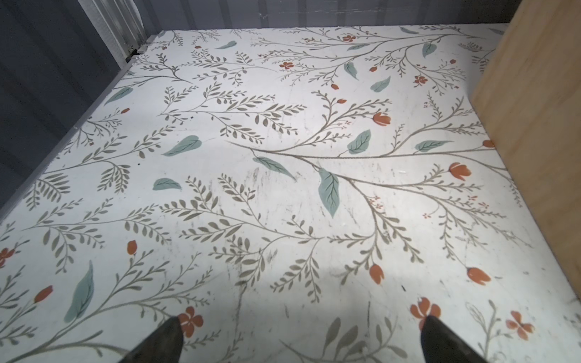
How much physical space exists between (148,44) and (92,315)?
321 millimetres

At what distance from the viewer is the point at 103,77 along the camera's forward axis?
363 mm

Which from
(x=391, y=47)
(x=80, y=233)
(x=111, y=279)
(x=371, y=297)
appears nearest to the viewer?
(x=371, y=297)

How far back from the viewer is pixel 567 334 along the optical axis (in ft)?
0.361

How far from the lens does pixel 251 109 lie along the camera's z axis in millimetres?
235

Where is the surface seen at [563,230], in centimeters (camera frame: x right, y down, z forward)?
(15.6, 2.6, 12.8)

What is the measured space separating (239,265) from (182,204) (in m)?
0.064

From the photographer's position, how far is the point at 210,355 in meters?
0.120

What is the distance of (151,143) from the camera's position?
0.218 meters

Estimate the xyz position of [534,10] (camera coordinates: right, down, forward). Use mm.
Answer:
(160, -105, 154)

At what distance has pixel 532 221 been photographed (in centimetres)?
14.5

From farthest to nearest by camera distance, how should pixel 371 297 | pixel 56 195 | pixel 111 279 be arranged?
pixel 56 195 > pixel 111 279 > pixel 371 297

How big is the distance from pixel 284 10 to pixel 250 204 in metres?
0.308

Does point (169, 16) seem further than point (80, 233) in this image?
Yes

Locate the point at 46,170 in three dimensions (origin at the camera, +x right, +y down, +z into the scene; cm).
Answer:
(-20.1, -0.8, 20.8)

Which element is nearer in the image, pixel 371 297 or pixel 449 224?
pixel 371 297

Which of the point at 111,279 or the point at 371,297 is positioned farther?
the point at 111,279

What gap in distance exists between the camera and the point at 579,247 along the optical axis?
11.9cm

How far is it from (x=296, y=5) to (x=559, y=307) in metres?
0.400

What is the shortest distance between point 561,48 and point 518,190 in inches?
3.21

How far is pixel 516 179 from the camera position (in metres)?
0.162

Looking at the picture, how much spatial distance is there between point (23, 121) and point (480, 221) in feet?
1.409

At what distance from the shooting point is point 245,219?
0.540 feet
